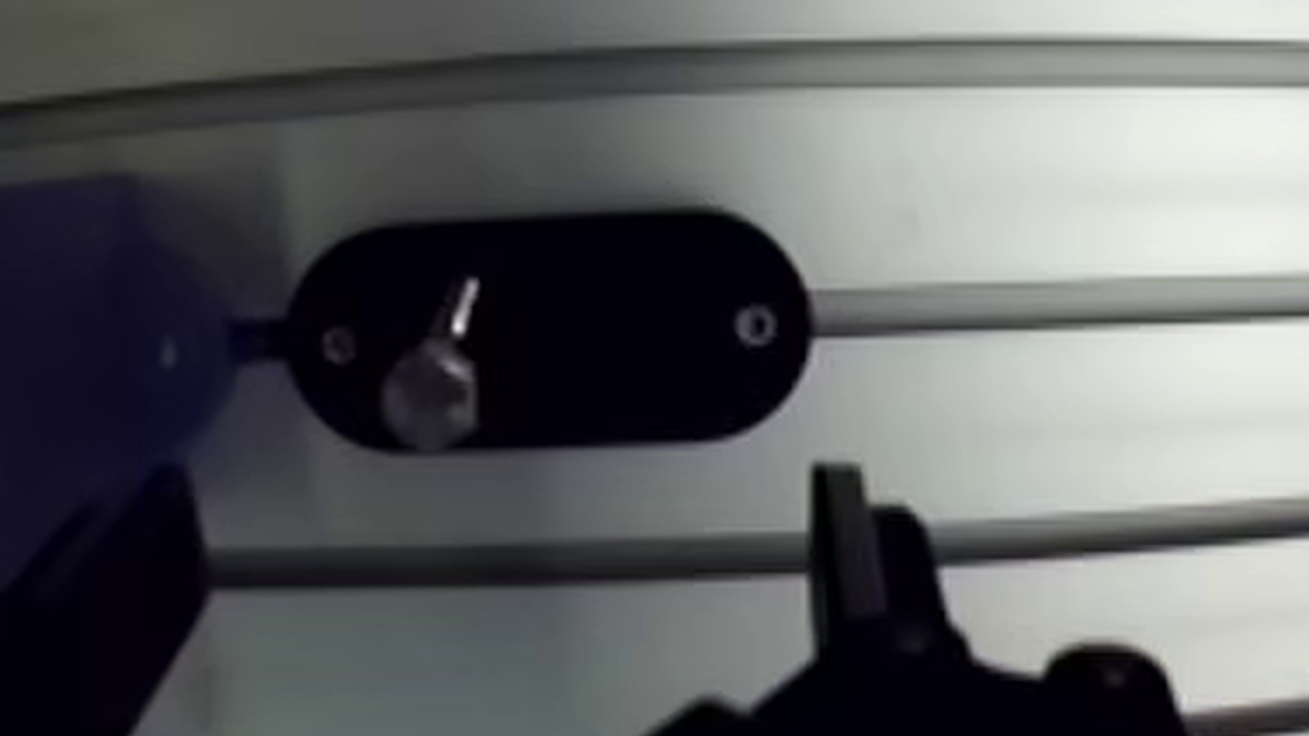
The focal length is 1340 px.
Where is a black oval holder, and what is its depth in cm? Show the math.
Position in the image: (640, 331)
Endpoints: (275, 343), (810, 321)
Size in the image = √((810 - 275)² + (343 - 321)²) = 535 px
Actual size ≈ 10.6 cm
Depth = focal length · actual size / size in the image = 1340 · 10.6 / 535 = 26.5 cm
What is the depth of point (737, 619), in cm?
27.9
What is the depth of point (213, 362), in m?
0.258
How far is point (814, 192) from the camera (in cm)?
26.4
